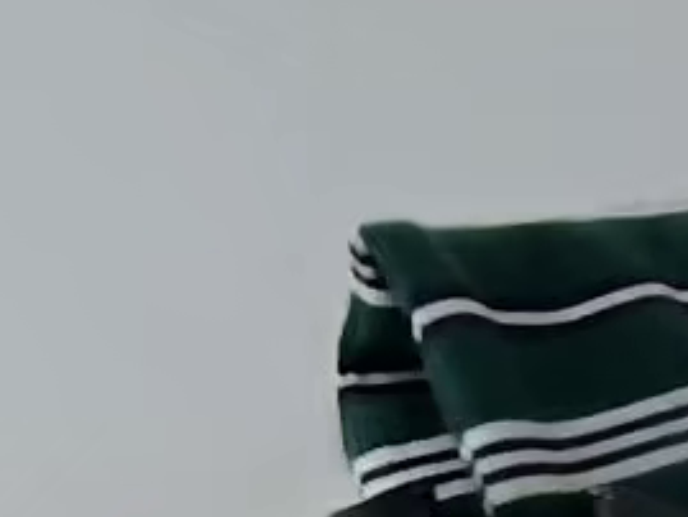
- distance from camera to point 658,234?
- about 13.1 cm
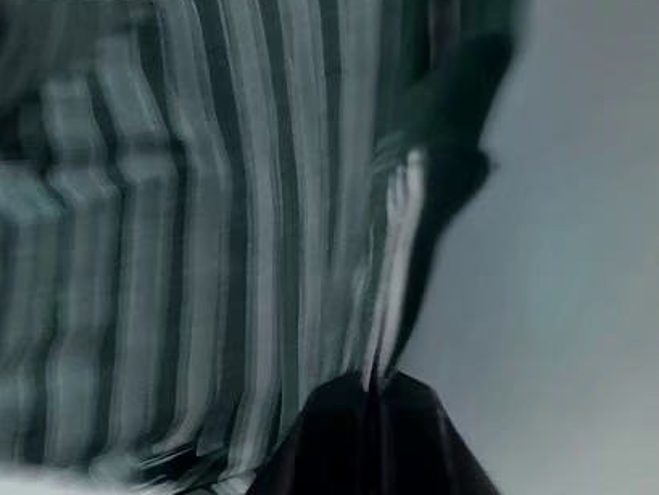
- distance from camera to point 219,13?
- about 24.2 cm
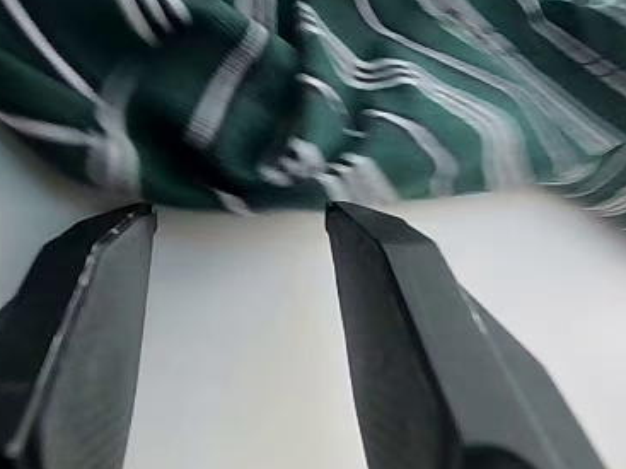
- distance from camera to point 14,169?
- about 7.9 cm
